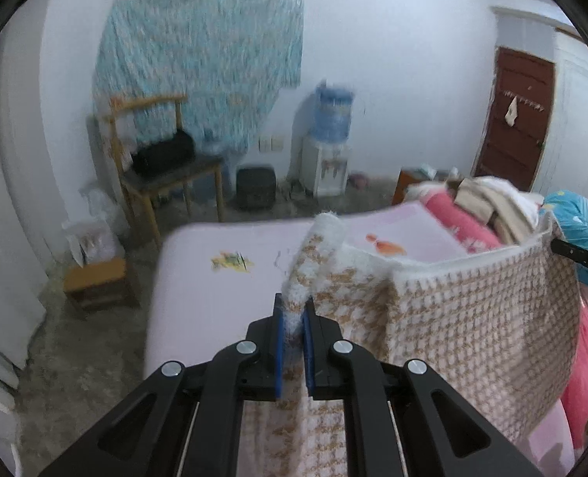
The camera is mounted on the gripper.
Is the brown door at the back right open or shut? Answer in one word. Shut
Has the surface at (90, 179) got more than 0.5 m of space between it and the camera? yes
Please tell me the depth of the surface at (441, 190) as seen from the camera. Answer in metres. No need to be exact. 0.6
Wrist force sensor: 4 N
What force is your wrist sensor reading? The wrist force sensor reads 4 N.
Which object lies further away from the lens, the pink bed sheet @ (226, 289) or the surface at (352, 161)? surface at (352, 161)
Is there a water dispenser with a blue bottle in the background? Yes, there is.
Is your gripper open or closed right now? The gripper looks closed, or nearly so, on the fluffy beige fabric.
